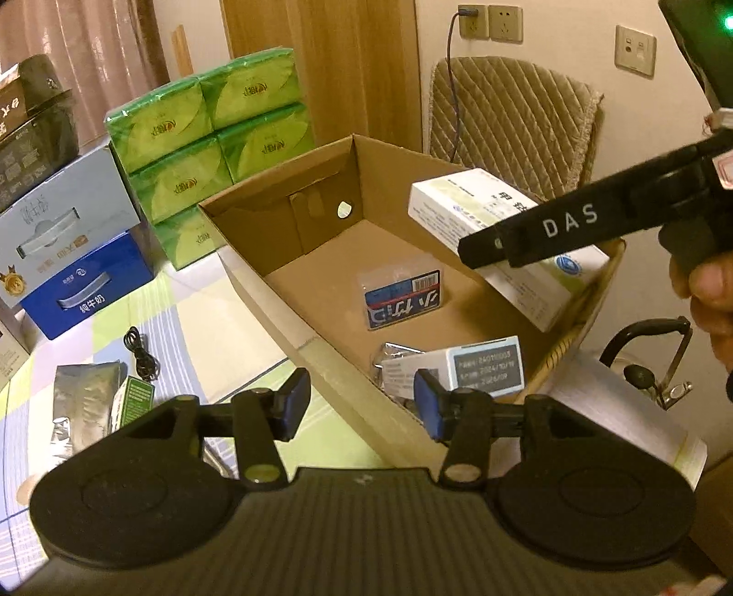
Prompt: Identify the one closer to the camera: the spot at pixel (265, 383) or the spot at pixel (401, 228).
Response: Should be the spot at pixel (265, 383).

Prompt: Okay, how far behind the spot at pixel (94, 252) does the spot at pixel (635, 154) sit?
Response: It's 11.5 cm farther away.

Prompt: How far does the camera sit from the spot at pixel (422, 223)?
Response: Roughly 22.0 cm from the viewpoint.

Prompt: Taking 10 cm as the threshold, is the spot at pixel (112, 392) beyond it from the camera?
Response: Yes.

Prompt: What depth would a depth sensor at the camera report for the spot at pixel (381, 559)?
Response: Looks like 4.0 cm.

Prompt: Checking: how far is the spot at pixel (265, 383) from the spot at pixel (381, 559)?
Response: Approximately 29.4 cm.

Prompt: What's the length of the vector from the spot at pixel (401, 228) to the spot at pixel (112, 392)?
Response: About 40.4 cm.

